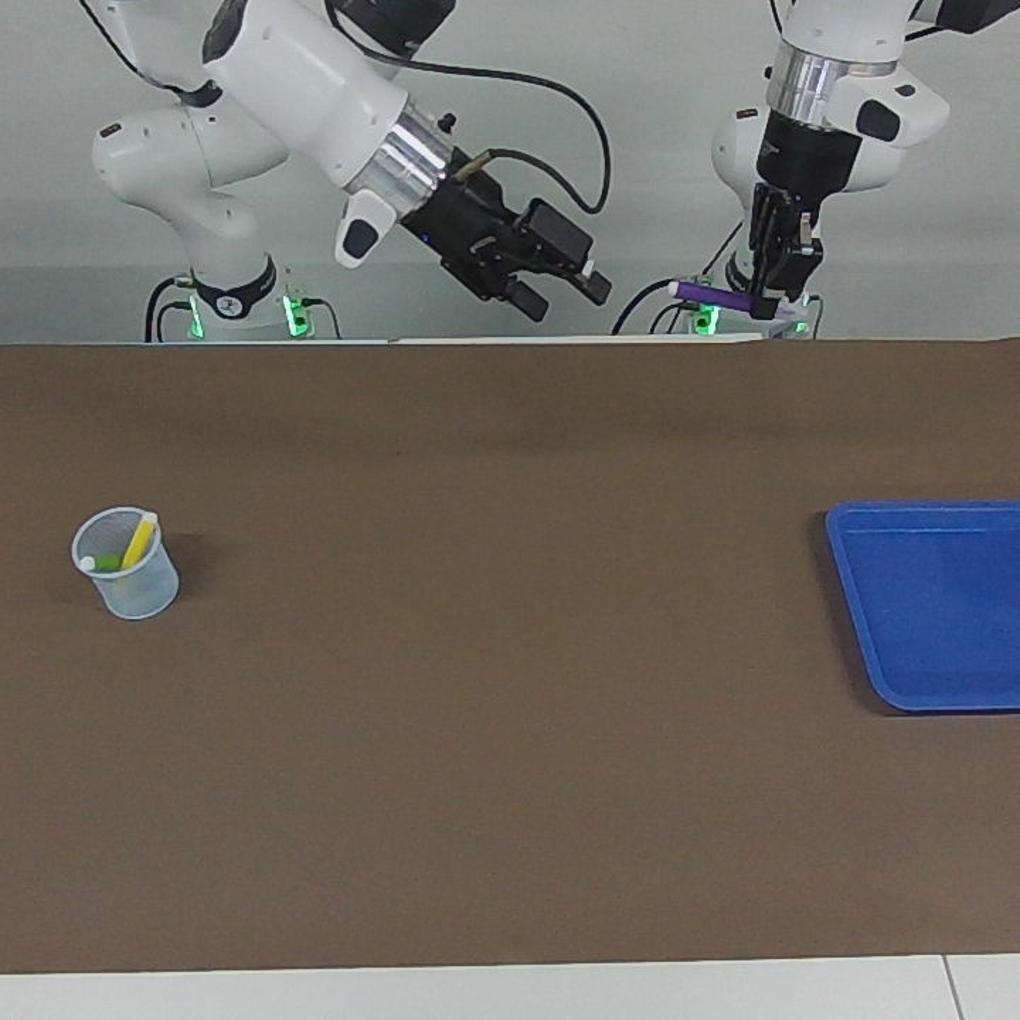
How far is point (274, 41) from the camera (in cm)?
57.8
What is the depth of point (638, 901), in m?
0.82
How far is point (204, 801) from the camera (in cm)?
86.7
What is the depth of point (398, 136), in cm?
62.6
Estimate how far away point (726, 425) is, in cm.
116.6
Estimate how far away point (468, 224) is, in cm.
66.9
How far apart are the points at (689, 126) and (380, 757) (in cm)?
134.1
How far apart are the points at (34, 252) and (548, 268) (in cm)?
158.0
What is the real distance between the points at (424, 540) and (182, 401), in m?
0.40
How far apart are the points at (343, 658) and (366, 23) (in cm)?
61.7
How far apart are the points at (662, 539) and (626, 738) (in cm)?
25.8
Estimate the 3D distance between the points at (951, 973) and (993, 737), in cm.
24.8
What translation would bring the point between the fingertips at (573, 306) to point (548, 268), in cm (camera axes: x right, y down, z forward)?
-2.4, -1.5, -6.8
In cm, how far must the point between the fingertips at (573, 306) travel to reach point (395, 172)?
20.2
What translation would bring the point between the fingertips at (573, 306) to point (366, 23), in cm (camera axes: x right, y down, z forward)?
-16.1, -18.0, -12.3
